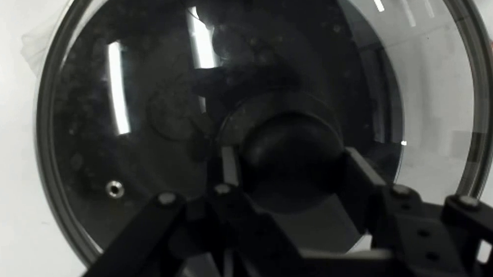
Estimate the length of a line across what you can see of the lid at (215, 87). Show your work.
Real size ~ 25.8 cm
Opposite edges: (36, 118), (488, 40)
Size in pixels = sqrt((488 - 36)**2 + (118 - 40)**2) = 459 px
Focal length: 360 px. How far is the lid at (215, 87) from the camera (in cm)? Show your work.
Depth = focal length * real size / size in pixels = 360 * 25.8 / 459 = 20.2 cm
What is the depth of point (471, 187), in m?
0.22
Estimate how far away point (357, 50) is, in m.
0.21
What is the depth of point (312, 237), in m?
0.22
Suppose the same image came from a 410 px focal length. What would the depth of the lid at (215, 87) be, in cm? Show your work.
Depth = focal length * real size / size in pixels = 410 * 25.8 / 459 = 23.0 cm
